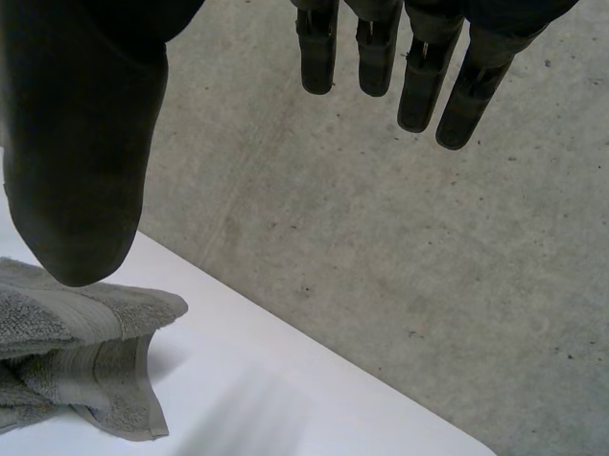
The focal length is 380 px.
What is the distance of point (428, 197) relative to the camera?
25.10 inches

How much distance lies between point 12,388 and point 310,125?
541 mm

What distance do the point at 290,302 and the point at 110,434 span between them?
0.390 metres

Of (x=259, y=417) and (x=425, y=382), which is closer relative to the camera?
(x=259, y=417)

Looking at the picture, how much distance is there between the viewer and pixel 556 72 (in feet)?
1.894

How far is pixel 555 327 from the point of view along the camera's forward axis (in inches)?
24.16

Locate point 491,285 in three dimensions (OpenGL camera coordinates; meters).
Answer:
(0.312, -0.097, -0.629)

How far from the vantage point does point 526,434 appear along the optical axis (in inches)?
25.23

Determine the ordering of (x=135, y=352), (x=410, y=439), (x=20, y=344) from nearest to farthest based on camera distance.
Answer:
(x=20, y=344) < (x=135, y=352) < (x=410, y=439)

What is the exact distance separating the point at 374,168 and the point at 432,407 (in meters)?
0.437

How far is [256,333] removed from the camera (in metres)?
0.636

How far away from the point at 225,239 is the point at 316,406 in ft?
1.124

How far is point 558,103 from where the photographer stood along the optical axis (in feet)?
1.906

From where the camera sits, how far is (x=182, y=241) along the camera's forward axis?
2.450 feet

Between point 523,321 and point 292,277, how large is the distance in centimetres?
39.8

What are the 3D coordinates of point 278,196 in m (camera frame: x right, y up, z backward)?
(-0.047, 0.057, -0.695)

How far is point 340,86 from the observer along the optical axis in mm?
650

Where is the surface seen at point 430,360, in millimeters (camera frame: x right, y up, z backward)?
(221, -233, -664)

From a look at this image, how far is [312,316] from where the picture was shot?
0.703 meters

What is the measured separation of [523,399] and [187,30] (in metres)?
0.887

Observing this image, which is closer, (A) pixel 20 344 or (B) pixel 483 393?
(A) pixel 20 344

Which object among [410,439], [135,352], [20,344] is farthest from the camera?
[410,439]

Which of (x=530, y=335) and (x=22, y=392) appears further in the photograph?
(x=530, y=335)
